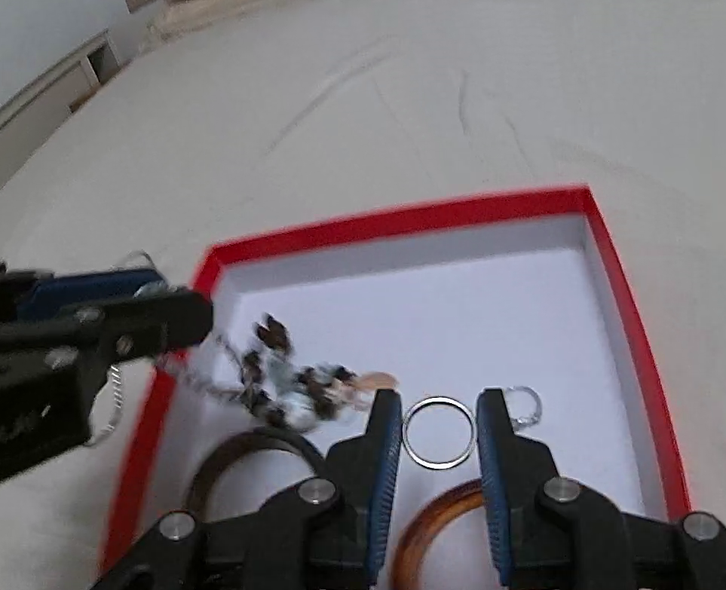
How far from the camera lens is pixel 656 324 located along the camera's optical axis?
0.18 m

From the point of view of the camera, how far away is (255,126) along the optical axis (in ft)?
1.49

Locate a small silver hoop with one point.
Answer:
[526,407]

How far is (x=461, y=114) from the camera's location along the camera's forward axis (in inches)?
13.84

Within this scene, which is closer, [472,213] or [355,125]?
[472,213]

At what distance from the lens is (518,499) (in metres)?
0.08

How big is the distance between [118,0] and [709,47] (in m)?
2.19

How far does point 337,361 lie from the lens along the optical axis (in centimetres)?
21.6

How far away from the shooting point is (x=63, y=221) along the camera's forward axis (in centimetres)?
47.8

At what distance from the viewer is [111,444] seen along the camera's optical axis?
0.748 feet

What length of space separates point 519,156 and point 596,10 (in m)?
0.41

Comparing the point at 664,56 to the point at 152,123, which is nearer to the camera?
the point at 664,56

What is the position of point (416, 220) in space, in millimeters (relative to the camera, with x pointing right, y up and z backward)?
(25, 36, -220)

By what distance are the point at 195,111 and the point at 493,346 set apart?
54.9 centimetres

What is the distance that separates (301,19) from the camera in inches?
31.96

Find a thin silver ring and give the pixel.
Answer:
(437, 429)

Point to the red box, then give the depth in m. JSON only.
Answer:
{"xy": [628, 301], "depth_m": 0.147}

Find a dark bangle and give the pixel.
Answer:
(249,445)

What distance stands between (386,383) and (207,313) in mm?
88

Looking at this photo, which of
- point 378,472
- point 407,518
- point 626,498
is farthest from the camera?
point 407,518

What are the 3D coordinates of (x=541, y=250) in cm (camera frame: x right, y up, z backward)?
(8.8, 2.2, -21.7)
